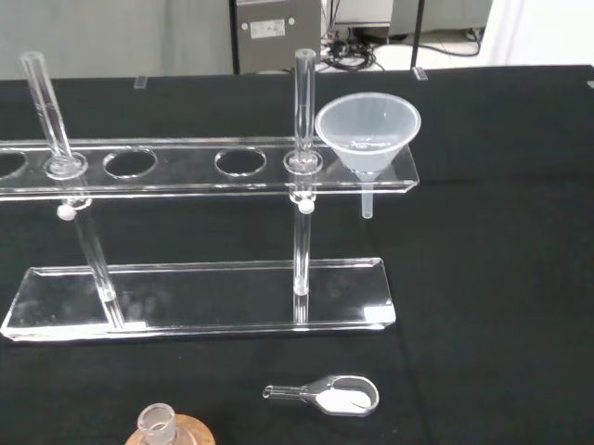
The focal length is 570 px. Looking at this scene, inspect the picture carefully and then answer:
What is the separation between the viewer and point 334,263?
0.665m

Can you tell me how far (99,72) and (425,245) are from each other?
132.0 cm

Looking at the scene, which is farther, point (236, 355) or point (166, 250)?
point (166, 250)

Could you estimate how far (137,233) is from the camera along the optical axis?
0.705m

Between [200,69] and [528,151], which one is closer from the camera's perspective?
[528,151]

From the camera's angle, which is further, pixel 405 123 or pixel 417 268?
pixel 417 268

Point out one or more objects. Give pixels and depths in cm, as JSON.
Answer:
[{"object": "funnel", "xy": [368, 133], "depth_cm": 51.7}]

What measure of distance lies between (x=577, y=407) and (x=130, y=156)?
477 millimetres

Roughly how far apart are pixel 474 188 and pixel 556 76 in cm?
40.3

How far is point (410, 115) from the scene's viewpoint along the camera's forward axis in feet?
1.611

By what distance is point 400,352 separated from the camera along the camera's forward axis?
576 millimetres

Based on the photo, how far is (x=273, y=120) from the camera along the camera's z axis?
90.5 cm

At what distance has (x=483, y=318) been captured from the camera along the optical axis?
61.2 cm

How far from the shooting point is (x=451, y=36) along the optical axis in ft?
8.498

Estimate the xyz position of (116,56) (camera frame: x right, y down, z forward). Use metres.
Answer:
(-0.533, -0.490, 1.663)

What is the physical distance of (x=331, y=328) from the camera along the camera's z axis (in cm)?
59.6

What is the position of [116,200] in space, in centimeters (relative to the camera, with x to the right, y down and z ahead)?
(-24.1, -3.0, 74.9)

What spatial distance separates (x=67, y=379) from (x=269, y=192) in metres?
0.272
